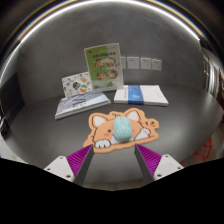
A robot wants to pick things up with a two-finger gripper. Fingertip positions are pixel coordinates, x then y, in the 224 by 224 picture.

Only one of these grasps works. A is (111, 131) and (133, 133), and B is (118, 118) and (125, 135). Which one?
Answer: A

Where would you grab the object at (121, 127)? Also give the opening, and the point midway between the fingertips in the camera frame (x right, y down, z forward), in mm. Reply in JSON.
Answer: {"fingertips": [[111, 130], [133, 129]], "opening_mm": 78, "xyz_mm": [35, 63, 293]}

